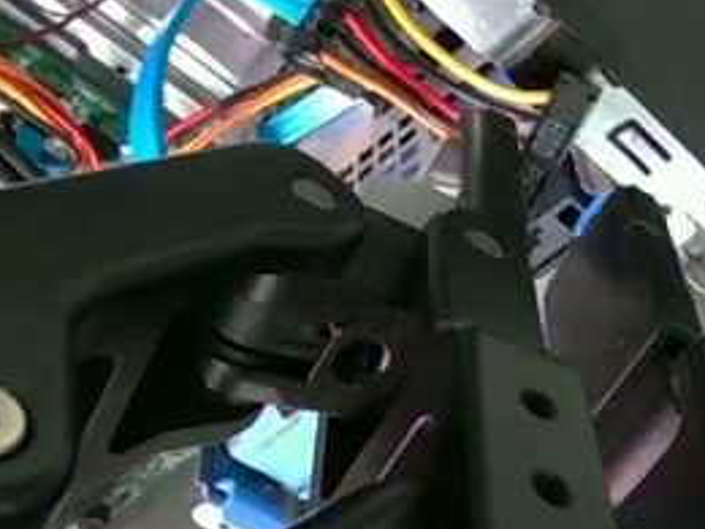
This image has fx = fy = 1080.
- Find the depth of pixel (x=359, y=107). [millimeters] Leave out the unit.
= 265
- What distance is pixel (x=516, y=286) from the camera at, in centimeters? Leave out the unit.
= 11.8
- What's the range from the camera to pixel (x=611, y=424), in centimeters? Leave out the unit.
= 13.2
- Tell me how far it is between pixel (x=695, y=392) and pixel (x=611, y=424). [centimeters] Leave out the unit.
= 1.4
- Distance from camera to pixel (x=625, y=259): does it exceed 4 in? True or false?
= true
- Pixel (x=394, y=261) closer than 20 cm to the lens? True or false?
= true
